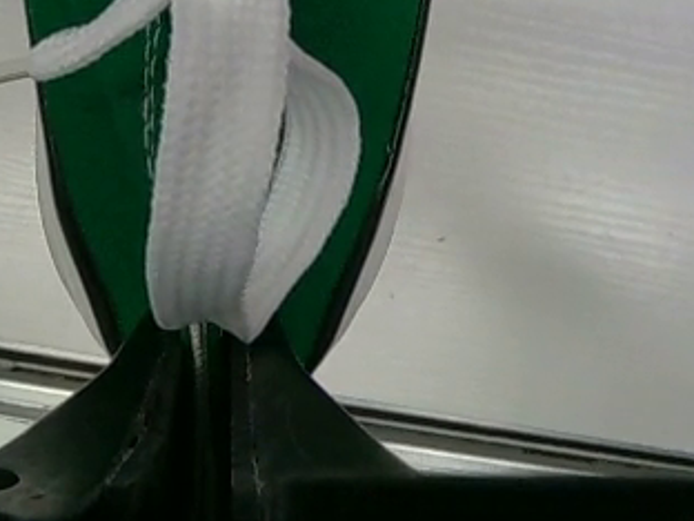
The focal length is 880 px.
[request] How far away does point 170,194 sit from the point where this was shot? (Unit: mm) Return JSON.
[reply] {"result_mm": 108}
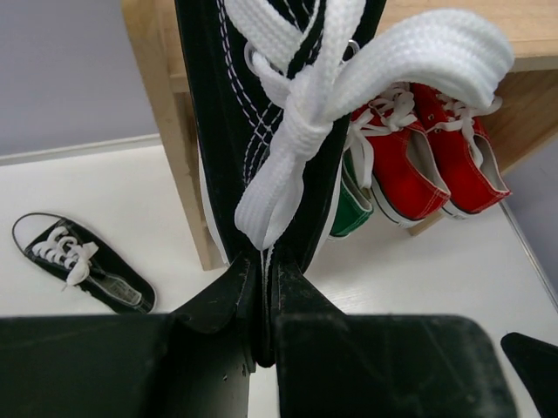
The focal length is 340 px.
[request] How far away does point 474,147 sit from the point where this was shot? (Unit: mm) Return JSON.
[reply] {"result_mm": 377}
